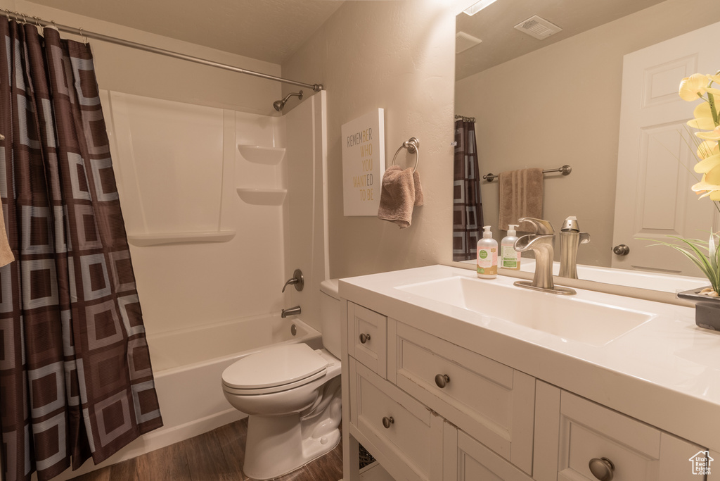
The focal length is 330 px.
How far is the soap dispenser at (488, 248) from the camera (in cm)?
108.4
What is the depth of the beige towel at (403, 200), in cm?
134.9
